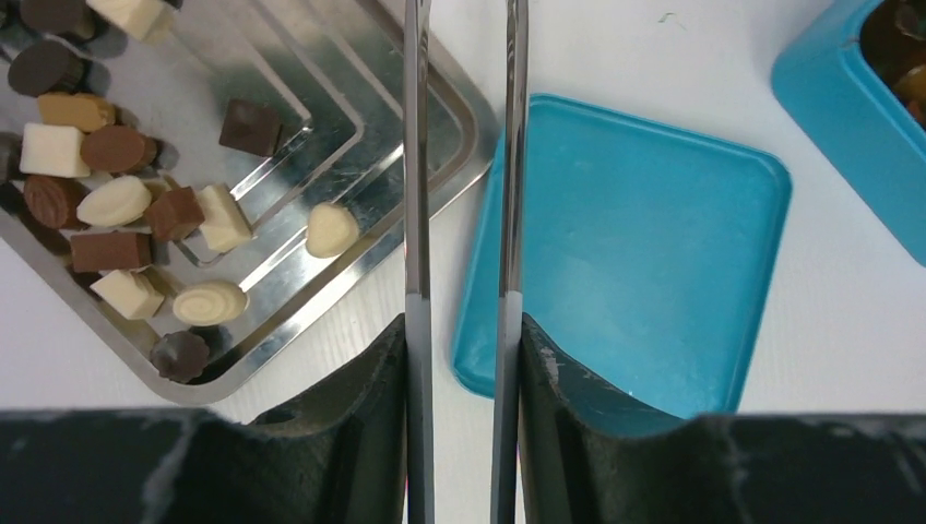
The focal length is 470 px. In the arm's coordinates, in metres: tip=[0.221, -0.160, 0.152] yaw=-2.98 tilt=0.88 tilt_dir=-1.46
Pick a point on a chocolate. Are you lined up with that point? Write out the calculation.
Chocolate: at (104, 251)
Where the gripper would land if it went straight down: (452, 293)
Offset right in the picture ≈ -0.192 m
Offset up in the picture ≈ 0.026 m
Picture right, in the arm's axes = (cos(yaw), sin(yaw)) = (cos(-2.98), sin(-2.98)) = (-0.987, -0.161)
Picture up, in the arm's axes = (-sin(yaw), cos(yaw)) = (0.161, -0.987)
Move = offset right × picture right + offset up × picture up = -0.192 × (-0.987, -0.161) + 0.026 × (0.161, -0.987) = (0.194, 0.005) m
New position = tip + move = (0.221, -0.160) + (0.194, 0.005) = (0.415, -0.155) m
Length of the move = √(0.194² + 0.005²) = 0.194 m
Lined up (within 0.02 m)? 0.194 ≥ 0.02, so no
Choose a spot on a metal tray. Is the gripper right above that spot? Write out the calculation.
Metal tray: at (304, 55)
Where the gripper would land if it went straight down: (452, 293)
Offset right in the picture ≈ -0.086 m
Offset up in the picture ≈ 0.142 m
Picture right, in the arm's axes = (cos(yaw), sin(yaw)) = (cos(-2.98), sin(-2.98)) = (-0.987, -0.161)
Picture up, in the arm's axes = (-sin(yaw), cos(yaw)) = (0.161, -0.987)
Move = offset right × picture right + offset up × picture up = -0.086 × (-0.987, -0.161) + 0.142 × (0.161, -0.987) = (0.108, -0.126) m
New position = tip + move = (0.221, -0.160) + (0.108, -0.126) = (0.329, -0.286) m
Length of the move = √(0.108² + (-0.126)²) = 0.166 m
Lined up (within 0.02 m)? 0.166 ≥ 0.02, so no
